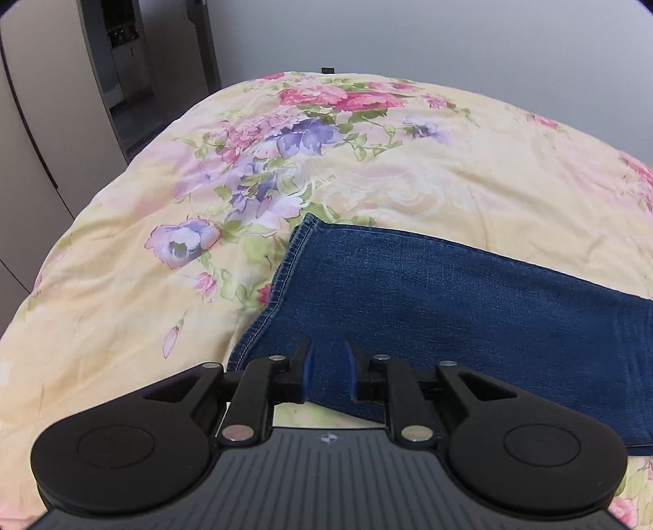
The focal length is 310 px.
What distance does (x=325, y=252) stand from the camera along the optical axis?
278mm

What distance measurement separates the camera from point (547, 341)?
216mm

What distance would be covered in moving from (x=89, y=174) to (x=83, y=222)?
124.5 centimetres

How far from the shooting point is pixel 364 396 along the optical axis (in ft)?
0.315

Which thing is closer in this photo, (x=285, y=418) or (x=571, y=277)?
(x=285, y=418)

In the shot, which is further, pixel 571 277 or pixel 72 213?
pixel 72 213

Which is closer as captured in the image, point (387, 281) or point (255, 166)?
point (387, 281)

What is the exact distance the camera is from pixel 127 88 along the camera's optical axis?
2.740 m

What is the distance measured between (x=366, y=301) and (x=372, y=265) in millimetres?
37

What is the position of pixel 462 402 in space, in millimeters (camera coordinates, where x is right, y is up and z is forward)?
(35, -34, 69)

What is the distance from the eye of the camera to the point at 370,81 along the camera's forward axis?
24.15 inches

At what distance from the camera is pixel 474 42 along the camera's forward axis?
1.121 meters

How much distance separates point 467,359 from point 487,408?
16.3 centimetres

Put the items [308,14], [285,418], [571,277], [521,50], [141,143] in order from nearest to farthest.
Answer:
[285,418]
[571,277]
[521,50]
[308,14]
[141,143]

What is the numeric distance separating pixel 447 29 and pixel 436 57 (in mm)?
187

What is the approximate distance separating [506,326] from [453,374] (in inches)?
7.10

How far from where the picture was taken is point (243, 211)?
31.8cm

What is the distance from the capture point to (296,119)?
44.7cm

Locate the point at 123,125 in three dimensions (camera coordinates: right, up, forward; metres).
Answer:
(-2.117, 1.522, 2.361)

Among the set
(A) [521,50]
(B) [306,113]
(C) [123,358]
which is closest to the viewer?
(C) [123,358]

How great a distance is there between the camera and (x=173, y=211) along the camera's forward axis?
0.316m

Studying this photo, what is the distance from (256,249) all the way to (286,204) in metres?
0.072

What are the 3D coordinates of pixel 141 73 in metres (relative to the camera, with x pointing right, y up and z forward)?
(-2.284, 2.437, 2.623)
